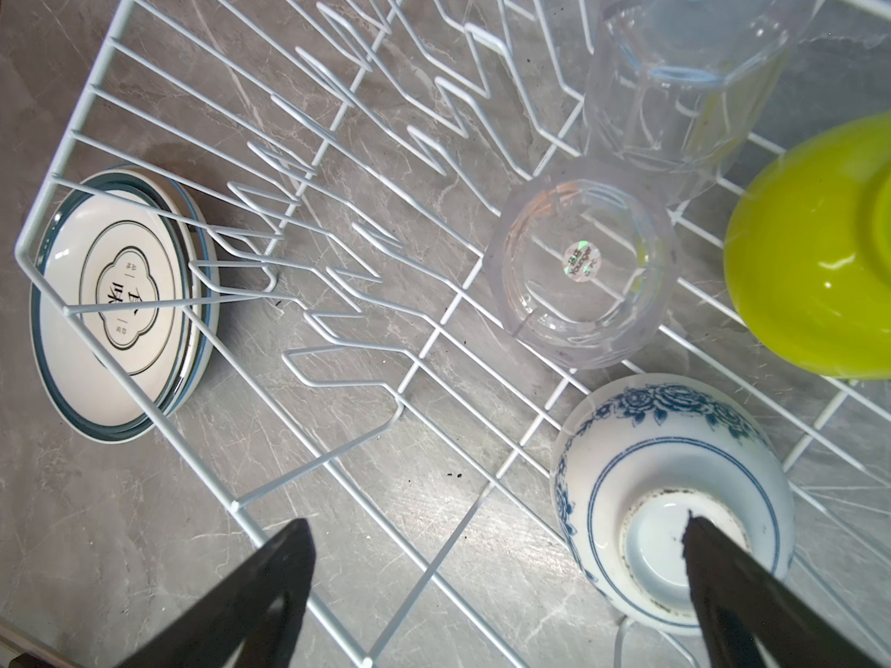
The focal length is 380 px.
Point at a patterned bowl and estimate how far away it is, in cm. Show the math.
Pixel: (668, 455)
Edges: (574, 558), (764, 435)
Size in pixels = sqrt((764 - 574)^2 + (558 - 435)^2) = 226 px
Physical size ≈ 10.1 cm
Distance = focal length * physical size / size in pixels = 380 * 10.1 / 226 = 17.0 cm
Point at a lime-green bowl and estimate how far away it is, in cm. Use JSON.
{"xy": [887, 230], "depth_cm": 13.0}
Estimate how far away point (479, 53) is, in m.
0.262
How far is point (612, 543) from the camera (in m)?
0.160
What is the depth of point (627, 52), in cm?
12.9
